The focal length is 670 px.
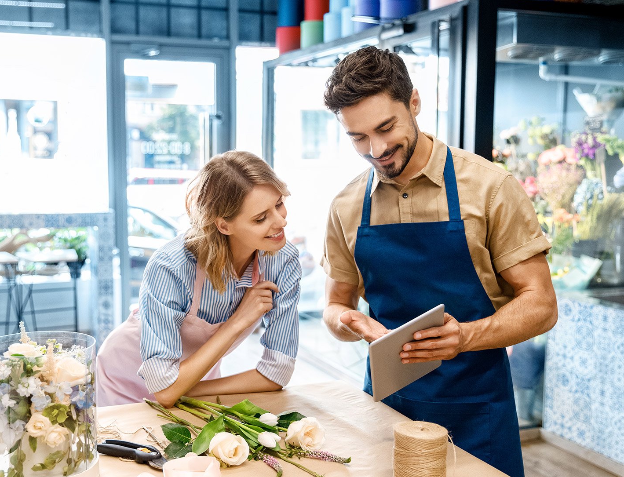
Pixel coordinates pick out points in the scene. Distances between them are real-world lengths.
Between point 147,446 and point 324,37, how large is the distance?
138 inches

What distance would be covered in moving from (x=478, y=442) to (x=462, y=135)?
61.6 inches

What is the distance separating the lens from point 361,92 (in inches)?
65.2

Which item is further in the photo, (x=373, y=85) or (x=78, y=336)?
(x=373, y=85)

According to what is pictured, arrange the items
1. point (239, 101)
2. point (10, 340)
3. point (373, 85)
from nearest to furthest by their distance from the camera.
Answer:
point (10, 340) < point (373, 85) < point (239, 101)

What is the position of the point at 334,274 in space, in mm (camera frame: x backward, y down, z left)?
(-2005, 109, -68)

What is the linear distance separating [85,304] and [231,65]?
7.54 feet

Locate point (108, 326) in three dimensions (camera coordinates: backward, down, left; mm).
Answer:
(-4896, 638, 1472)

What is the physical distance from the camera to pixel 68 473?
4.18 feet

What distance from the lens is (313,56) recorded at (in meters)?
4.54

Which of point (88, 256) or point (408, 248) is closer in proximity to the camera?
point (408, 248)

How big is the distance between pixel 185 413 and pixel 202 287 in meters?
0.37

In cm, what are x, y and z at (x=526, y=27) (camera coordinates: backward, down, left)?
(-297, -93, -95)

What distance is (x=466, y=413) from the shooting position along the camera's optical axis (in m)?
1.77

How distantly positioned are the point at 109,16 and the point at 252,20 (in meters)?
1.15

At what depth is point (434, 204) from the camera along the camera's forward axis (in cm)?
179

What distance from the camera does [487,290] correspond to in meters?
1.78

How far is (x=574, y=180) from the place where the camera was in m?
3.30

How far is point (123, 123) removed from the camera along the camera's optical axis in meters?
5.48

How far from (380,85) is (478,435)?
94cm

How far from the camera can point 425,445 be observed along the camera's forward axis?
1.21 m

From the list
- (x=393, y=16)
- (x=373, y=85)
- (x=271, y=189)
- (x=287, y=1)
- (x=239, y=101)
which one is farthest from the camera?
(x=239, y=101)

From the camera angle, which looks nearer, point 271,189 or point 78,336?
point 78,336
